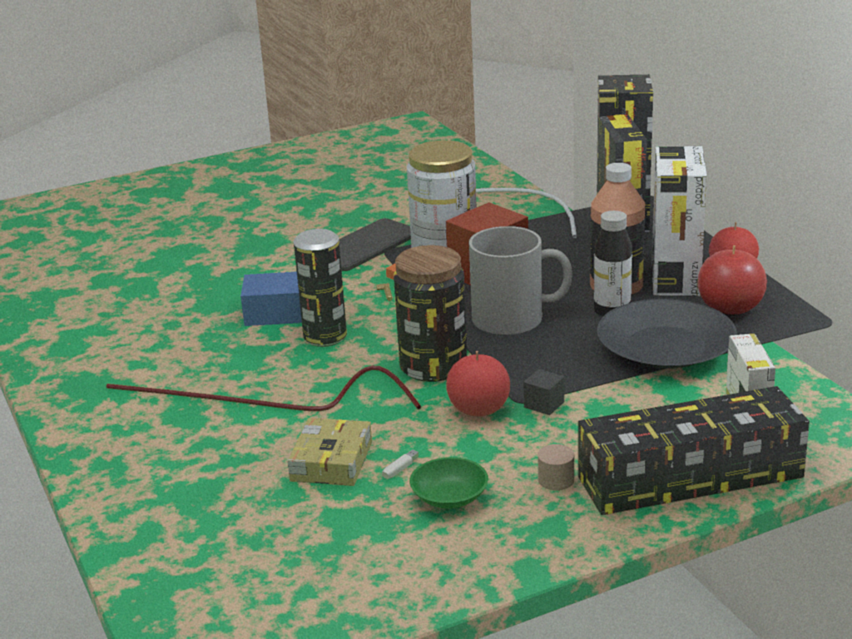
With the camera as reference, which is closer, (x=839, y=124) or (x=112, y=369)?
(x=112, y=369)

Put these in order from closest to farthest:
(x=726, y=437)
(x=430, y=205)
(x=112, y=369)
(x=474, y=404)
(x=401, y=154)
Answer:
1. (x=726, y=437)
2. (x=474, y=404)
3. (x=112, y=369)
4. (x=430, y=205)
5. (x=401, y=154)

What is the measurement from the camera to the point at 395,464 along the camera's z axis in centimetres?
141.7

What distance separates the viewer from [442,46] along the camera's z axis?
3.72 metres

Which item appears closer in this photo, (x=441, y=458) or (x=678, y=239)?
(x=441, y=458)

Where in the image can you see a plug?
(399, 464)

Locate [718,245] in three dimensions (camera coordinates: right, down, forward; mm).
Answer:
(368, -93, 1751)

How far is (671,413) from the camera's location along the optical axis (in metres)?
1.37

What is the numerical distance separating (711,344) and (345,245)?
53.9 cm

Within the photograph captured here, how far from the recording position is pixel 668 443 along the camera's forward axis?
4.338 feet

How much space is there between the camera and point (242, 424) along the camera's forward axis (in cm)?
151.7

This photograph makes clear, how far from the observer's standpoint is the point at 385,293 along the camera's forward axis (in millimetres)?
1769

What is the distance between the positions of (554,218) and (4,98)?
3.28 meters

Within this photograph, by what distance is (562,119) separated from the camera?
468.5 centimetres

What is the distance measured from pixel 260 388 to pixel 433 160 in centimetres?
40.0

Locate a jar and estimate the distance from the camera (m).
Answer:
[429,311], 1.528 m

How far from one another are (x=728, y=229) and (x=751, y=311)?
13.0 cm

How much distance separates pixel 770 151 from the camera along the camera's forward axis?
80.05 inches

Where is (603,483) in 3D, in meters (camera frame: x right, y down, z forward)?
(0.169, 0.156, 1.322)
